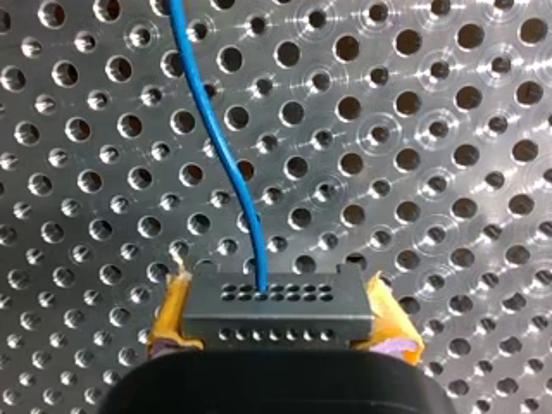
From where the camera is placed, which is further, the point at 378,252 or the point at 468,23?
the point at 378,252

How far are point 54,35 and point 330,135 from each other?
0.10m

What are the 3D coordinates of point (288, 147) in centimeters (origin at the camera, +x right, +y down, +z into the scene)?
(0.5, -2.2, 19.1)

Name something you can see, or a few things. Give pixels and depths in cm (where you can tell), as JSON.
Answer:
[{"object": "perforated table", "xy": [461, 173], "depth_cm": 19.0}, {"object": "blue cable", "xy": [216, 137]}, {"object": "black connector", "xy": [278, 302], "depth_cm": 12.3}]

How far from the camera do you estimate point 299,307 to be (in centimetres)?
12.0

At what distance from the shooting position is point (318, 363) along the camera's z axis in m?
0.09

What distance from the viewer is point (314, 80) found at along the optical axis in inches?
7.27

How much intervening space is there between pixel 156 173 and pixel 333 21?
0.276 feet

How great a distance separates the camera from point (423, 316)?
210 millimetres

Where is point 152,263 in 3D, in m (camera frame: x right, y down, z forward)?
(-0.050, 0.023, 0.210)

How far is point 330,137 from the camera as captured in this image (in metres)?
0.19

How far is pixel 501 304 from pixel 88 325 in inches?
6.72

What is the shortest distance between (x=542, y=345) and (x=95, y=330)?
186mm

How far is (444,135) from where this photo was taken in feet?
0.61

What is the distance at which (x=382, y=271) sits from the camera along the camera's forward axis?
0.672ft

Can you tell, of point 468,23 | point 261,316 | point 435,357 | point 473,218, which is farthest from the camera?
point 435,357

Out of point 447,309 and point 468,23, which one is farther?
point 447,309

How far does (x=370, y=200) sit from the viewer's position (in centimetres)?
19.5
